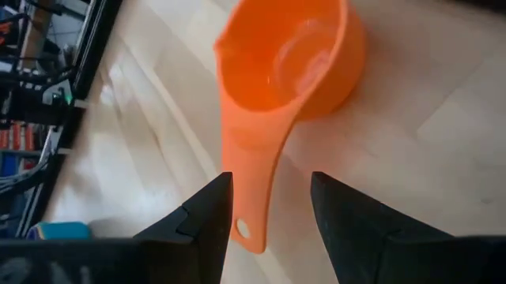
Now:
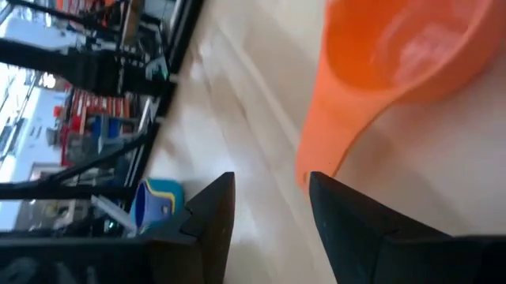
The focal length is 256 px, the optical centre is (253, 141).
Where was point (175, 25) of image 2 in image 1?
[82, 45]
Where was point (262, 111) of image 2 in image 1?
[176, 138]
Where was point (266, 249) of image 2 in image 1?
out of view
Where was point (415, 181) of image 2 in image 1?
hidden
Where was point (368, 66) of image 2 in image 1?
[269, 90]
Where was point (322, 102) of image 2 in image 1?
[224, 128]
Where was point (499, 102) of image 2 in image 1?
[377, 123]
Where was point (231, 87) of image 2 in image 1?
[143, 112]
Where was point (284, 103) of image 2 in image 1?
[196, 129]
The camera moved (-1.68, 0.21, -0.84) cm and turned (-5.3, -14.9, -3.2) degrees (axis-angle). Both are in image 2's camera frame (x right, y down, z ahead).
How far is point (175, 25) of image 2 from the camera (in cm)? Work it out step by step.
Match in image 1: (82, 45)
Lens distortion: small
Corrected for the turn = (82, 45) rotated by (5.3, 14.9, 3.2) degrees = (167, 24)
Shift in x = 167 − 175 = -8 px, too small to triangulate
Depth ≈ 48.7 cm
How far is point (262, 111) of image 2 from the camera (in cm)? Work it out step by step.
Match in image 1: (176, 138)
Lens distortion: small
Corrected for the turn = (176, 138) rotated by (5.3, 14.9, 3.2) degrees = (245, 112)
Shift in x = 245 − 262 = -17 px
Pixels from centre = 245 − 253 = -8 px
Depth = (focal length × move right − pixels from centre × move ahead) / shift = (256 × (-1.68) − (-8) × (-0.84)) / (-17) = (-430.08 − 6.72) / (-17) = -436.8 / (-17) = 25.7 cm
